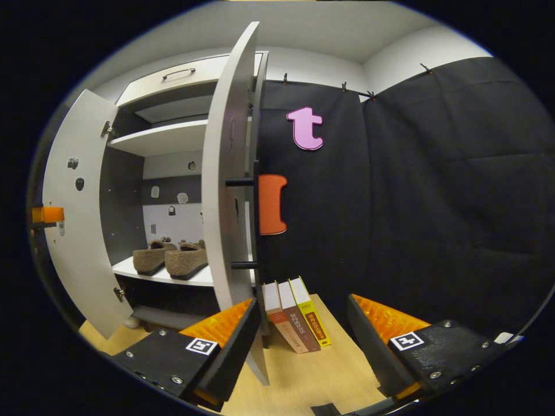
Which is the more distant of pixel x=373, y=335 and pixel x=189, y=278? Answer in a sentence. As for pixel x=373, y=335 and pixel x=189, y=278, the farther away is pixel x=189, y=278.
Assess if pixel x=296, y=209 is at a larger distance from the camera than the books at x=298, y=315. yes
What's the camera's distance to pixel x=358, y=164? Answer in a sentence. The distance between the lens and pixel x=358, y=164 is 37.4 inches.
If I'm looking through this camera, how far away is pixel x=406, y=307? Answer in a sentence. The distance from the camera to pixel x=406, y=307 is 27.4 inches.
